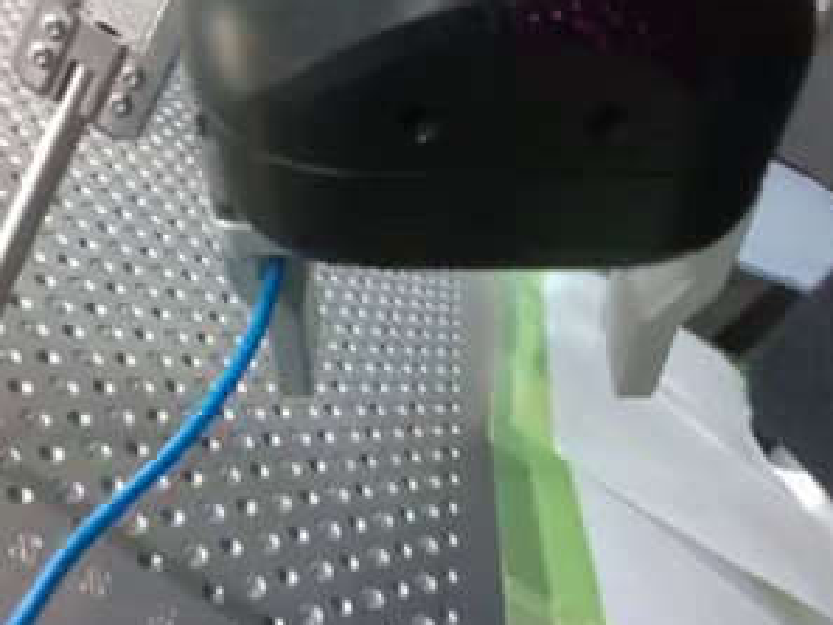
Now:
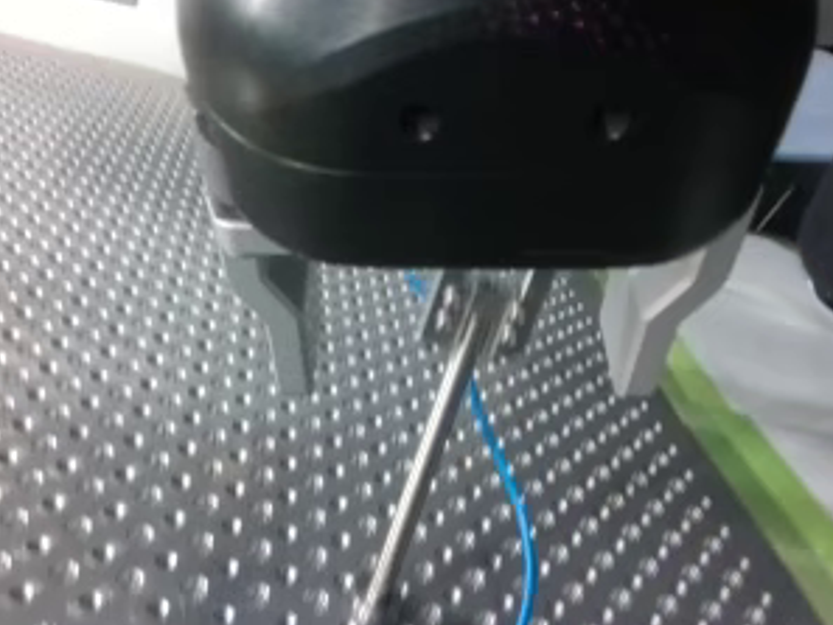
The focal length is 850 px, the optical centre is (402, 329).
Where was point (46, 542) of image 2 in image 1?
out of view
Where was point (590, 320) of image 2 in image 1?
[458, 322]
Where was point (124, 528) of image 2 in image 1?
out of view
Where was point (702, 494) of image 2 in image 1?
[452, 501]
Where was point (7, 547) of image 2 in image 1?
out of view
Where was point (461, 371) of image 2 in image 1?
[64, 129]
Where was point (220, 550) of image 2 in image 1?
out of view
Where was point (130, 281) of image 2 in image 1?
out of view
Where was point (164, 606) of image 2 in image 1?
out of view
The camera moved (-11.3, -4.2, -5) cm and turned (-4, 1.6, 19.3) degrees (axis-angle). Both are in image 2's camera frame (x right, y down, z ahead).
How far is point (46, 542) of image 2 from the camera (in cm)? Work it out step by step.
In image 1: out of view, so can't triangulate
Estimated depth ~ 27.4 cm
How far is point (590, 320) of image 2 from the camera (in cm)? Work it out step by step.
In image 1: (458, 322)
Lens distortion: small
Without the rotation = (458, 322) rotated by (4, -1.6, -19.3) degrees = (419, 249)
Shift in x = 419 - 590 = -171 px
Pixels from centre = 419 - 402 = 17 px
Depth = (focal length * move right - pixels from centre * move ahead) / shift = (850 * (-11.3) - 17 * (-5)) / (-171) = (-9605 - (-85)) / (-171) = -9520 / (-171) = 55.7 cm
